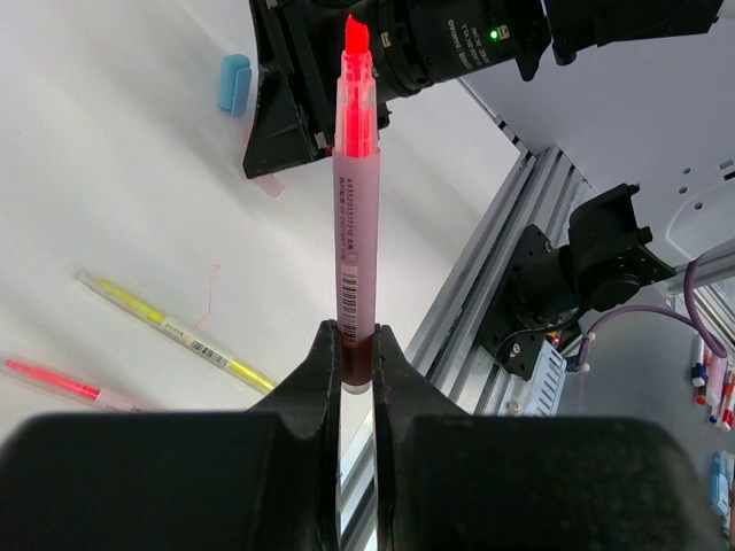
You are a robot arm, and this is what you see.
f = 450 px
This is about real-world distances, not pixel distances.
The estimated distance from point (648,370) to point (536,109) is 400 mm.
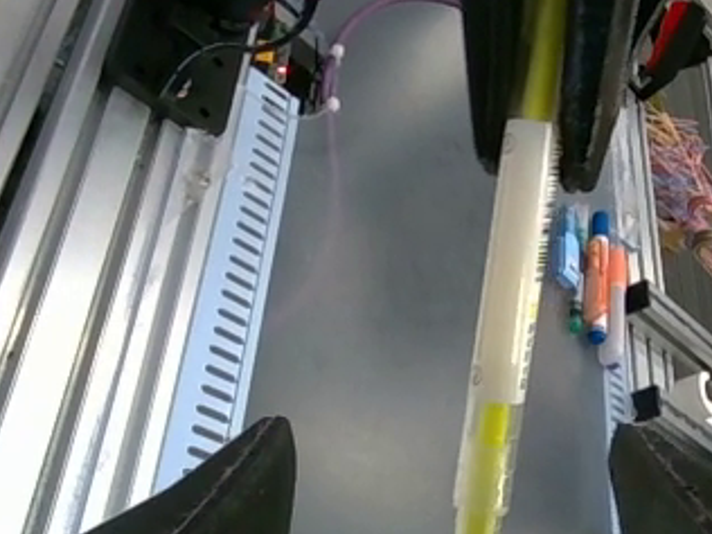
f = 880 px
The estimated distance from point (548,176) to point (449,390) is 436 mm.
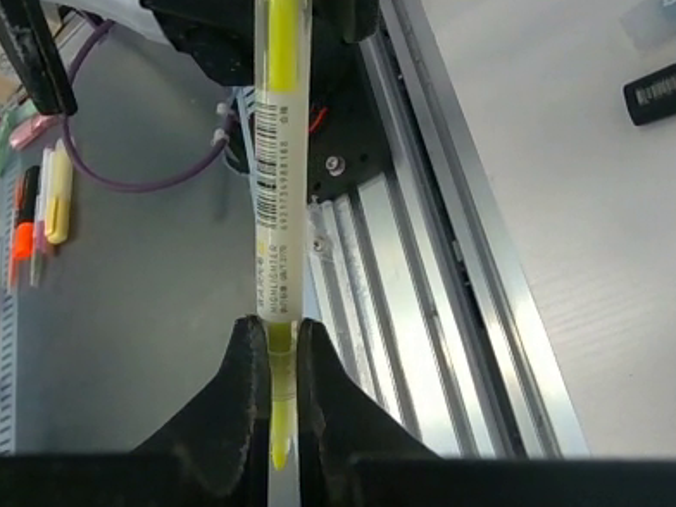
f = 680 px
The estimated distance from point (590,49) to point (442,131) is 96 mm.
